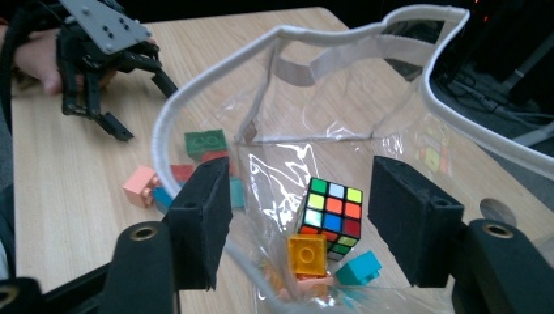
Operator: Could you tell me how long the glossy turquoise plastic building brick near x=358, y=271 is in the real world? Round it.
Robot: 4 cm
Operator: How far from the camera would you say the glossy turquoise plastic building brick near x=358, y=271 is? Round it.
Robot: 27 cm
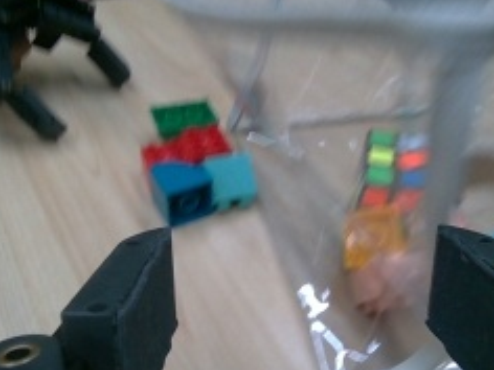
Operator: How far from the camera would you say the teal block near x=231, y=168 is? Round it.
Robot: 30 cm
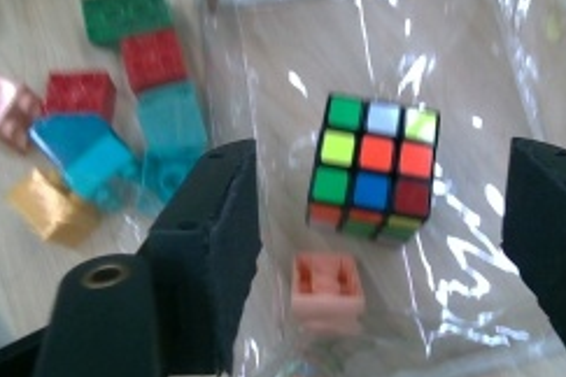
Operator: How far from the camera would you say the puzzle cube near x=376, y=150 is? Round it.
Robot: 24 cm
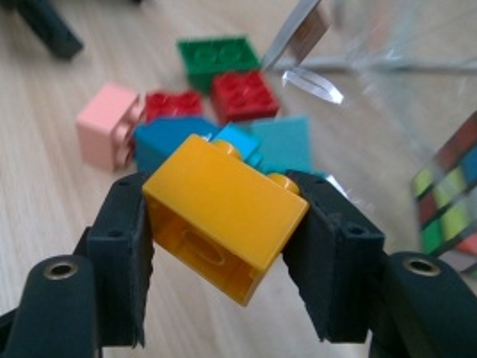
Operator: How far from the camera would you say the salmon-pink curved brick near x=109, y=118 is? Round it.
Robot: 19 cm
